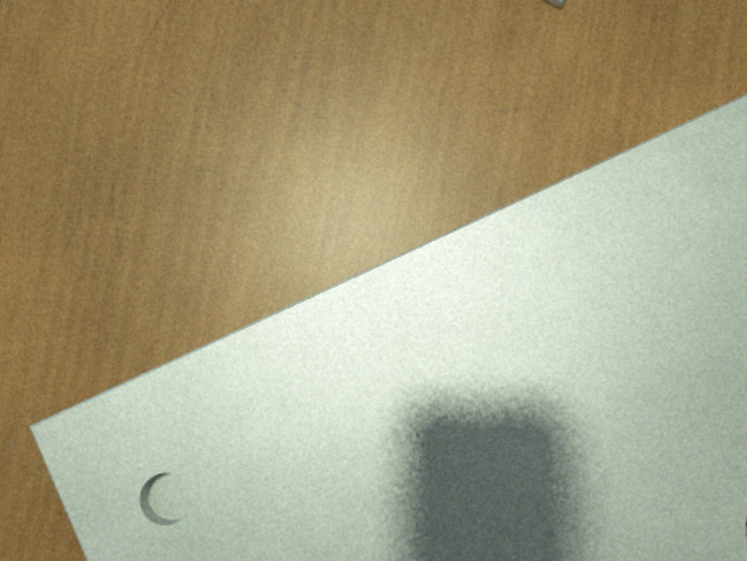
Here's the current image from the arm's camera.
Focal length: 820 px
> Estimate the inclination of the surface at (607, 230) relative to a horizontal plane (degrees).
0
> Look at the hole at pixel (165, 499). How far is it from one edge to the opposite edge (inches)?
0.4
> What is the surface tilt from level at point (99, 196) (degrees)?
0
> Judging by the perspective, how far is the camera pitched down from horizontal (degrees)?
85
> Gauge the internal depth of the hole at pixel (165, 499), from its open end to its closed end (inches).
0.2
